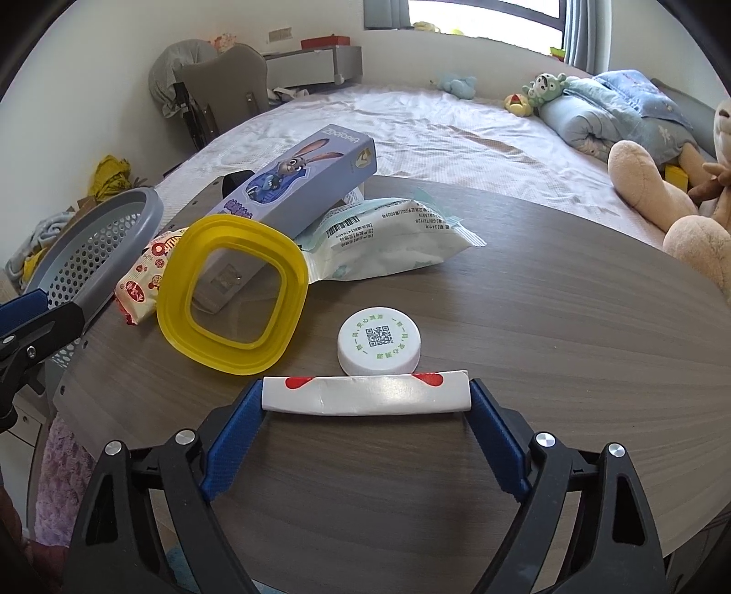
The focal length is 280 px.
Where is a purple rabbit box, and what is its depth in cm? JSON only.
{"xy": [303, 182], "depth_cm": 15.0}
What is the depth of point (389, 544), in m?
0.081
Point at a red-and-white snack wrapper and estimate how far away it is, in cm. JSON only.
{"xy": [135, 291], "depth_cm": 13.9}
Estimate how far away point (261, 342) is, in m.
0.135
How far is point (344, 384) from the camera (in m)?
0.110
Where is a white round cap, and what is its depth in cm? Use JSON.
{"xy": [379, 341], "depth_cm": 12.8}
